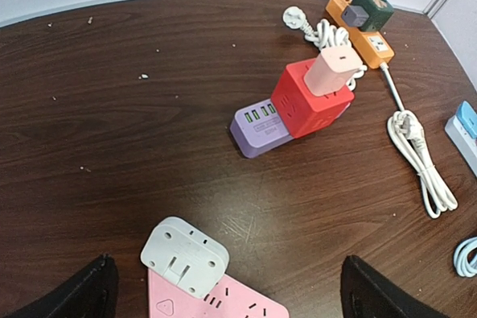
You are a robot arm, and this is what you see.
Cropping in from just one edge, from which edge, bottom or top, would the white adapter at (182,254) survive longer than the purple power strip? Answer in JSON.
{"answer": "top"}

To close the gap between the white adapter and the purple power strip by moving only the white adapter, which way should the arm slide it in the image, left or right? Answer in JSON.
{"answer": "right"}

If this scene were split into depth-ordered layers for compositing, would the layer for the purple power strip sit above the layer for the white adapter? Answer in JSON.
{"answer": "no"}

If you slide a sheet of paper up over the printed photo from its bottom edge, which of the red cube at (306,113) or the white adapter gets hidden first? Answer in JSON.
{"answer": "the white adapter"}

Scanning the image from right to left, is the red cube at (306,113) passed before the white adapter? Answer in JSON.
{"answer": "yes"}

